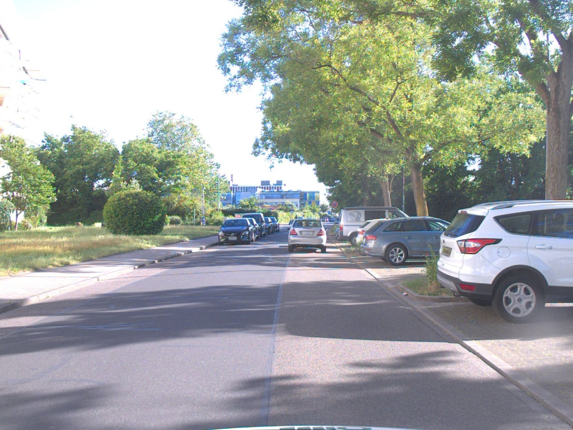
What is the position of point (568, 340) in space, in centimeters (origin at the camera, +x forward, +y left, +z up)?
(706, -347, -148)

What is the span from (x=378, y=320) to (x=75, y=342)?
418 centimetres

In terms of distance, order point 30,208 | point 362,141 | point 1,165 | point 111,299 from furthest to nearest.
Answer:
1. point 1,165
2. point 30,208
3. point 362,141
4. point 111,299

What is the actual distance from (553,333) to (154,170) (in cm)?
6770

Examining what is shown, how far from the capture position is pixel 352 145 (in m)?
25.6

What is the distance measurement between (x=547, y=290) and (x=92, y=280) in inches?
413

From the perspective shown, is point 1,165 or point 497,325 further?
point 1,165

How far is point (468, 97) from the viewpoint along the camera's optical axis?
73.9 feet

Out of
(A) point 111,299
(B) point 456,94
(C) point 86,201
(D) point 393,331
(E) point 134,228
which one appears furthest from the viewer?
(C) point 86,201

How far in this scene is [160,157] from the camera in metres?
74.4

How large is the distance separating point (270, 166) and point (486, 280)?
2629 centimetres

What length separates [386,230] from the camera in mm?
18675

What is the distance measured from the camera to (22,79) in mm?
53211

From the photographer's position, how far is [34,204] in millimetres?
46151

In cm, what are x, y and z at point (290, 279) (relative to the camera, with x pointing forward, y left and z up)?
(1403, -11, -148)

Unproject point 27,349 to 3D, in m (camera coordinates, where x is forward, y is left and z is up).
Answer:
(6.65, 2.95, -1.46)

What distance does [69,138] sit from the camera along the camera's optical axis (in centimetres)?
7676

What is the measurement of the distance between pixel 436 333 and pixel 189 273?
29.2 feet

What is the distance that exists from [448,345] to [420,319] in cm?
167

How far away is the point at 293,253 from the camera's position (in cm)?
2382

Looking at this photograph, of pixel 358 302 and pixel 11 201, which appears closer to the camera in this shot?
pixel 358 302

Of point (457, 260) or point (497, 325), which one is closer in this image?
point (497, 325)

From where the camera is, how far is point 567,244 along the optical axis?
27.3ft
